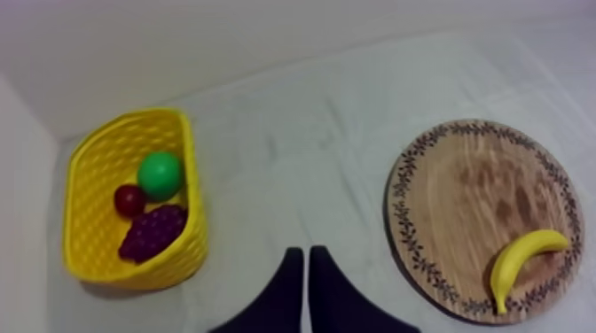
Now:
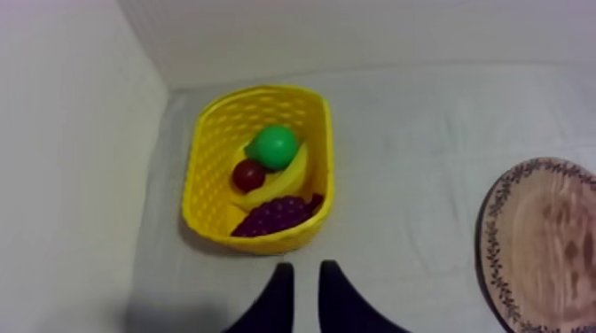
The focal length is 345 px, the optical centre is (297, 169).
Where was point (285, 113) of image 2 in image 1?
[156, 139]
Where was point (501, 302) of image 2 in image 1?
[431, 285]
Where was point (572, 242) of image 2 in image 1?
[502, 201]
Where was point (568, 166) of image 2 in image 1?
[479, 124]
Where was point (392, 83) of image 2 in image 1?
[268, 84]
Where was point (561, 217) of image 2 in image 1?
[483, 178]
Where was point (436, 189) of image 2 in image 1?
[330, 182]
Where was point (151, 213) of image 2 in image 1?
[56, 269]
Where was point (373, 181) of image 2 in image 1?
[260, 188]
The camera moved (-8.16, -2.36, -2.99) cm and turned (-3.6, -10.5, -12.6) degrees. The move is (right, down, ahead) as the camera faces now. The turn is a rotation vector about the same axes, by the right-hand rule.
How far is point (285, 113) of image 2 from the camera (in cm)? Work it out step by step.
Same point in image 1: (156, 139)
Lens distortion: too large to triangulate
Depth by eye ≈ 52.5 cm
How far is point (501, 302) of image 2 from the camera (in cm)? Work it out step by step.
Same point in image 1: (431, 285)
Lens distortion: too large to triangulate
Depth by eye ≈ 37.9 cm
